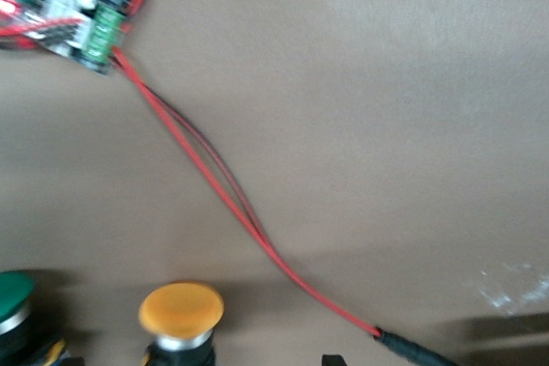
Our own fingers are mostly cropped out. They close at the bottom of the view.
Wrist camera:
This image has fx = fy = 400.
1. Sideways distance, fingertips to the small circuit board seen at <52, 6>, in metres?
Just about 0.060 m left.
